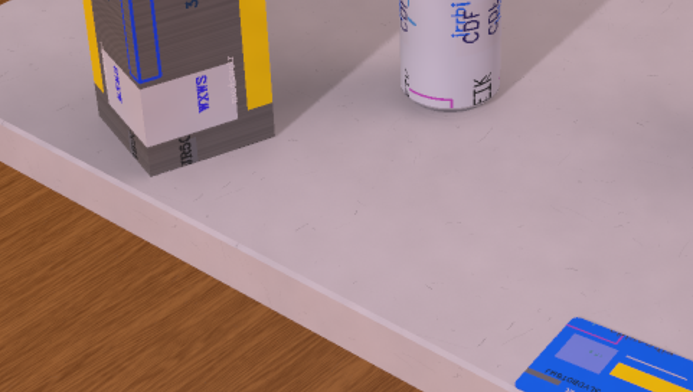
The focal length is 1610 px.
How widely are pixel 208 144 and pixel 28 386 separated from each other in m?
1.01

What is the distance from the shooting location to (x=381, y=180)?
0.80 metres

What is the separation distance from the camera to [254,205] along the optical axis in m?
0.78

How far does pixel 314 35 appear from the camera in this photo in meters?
0.92

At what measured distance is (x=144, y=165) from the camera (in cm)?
80.6

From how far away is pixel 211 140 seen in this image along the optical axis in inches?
31.92

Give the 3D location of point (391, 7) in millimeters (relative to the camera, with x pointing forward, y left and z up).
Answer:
(942, -26, 110)

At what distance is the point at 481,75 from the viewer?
83.3 cm

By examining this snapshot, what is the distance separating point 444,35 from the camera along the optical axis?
0.81m

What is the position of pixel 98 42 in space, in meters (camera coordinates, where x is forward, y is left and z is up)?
(0.811, 0.125, 0.077)

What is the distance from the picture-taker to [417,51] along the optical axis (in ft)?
2.71

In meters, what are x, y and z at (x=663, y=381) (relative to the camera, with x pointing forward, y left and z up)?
(0.666, -0.131, -0.077)

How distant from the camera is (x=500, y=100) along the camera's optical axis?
0.85m
